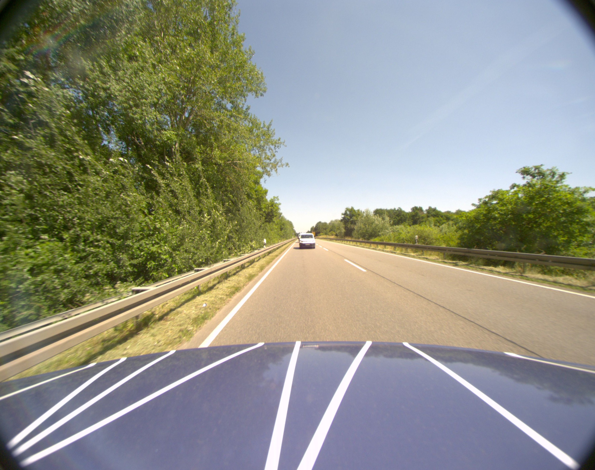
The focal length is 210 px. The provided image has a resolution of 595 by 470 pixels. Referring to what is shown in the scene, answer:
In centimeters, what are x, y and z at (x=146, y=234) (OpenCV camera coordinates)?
(-495, -8, 678)

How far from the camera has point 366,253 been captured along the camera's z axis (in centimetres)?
1709

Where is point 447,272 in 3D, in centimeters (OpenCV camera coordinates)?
(617, 143, 864)

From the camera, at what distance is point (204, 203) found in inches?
440

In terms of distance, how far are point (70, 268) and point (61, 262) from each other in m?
0.19

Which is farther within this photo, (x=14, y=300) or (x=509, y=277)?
(x=509, y=277)

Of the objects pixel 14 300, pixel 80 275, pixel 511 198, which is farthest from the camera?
pixel 511 198

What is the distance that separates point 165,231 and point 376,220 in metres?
39.4

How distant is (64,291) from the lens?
4402 mm

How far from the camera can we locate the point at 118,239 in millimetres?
5876

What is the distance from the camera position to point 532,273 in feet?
23.1

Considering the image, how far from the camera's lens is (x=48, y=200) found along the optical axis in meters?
5.68

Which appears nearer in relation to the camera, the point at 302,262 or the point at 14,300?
the point at 14,300

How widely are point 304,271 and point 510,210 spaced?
995cm

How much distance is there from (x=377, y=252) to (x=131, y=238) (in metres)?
16.9

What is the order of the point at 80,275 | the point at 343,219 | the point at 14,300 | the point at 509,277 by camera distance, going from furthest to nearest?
1. the point at 343,219
2. the point at 509,277
3. the point at 80,275
4. the point at 14,300

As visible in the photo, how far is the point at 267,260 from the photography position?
44.3ft

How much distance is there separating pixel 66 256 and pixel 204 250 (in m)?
5.49

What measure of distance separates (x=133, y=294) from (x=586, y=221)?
50.4 ft

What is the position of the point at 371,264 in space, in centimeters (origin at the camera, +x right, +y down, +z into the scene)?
(387, 144, 1104)

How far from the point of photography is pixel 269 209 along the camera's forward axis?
29.3 m

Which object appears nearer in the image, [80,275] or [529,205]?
[80,275]

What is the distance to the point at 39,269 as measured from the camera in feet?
13.1
